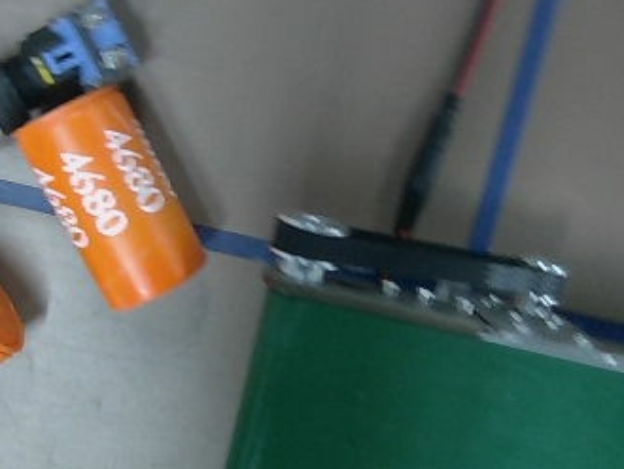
Relative to the camera, the point at column 17, row 328 sits at a depth of 36.7 cm.
The point at column 594, row 241 appears at a camera distance of 40.3 cm.
The point at column 188, row 29 is at a depth of 36.6 cm.
